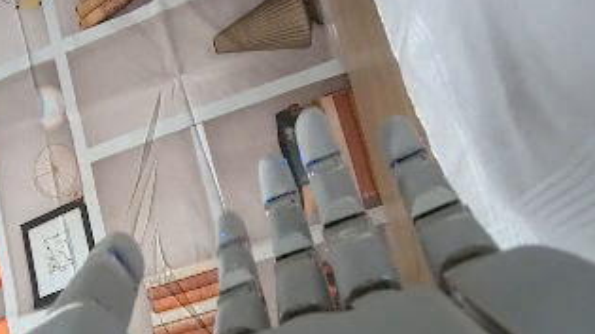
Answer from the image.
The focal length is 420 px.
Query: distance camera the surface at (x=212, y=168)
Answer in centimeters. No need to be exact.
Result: 50
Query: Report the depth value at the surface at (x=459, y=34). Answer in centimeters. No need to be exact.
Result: 25
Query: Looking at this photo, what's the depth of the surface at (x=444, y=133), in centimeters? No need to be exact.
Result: 30
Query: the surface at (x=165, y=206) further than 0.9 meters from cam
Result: No
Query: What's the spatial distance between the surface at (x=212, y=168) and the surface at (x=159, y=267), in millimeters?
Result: 128
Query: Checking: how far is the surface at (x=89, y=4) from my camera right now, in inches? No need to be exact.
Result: 22
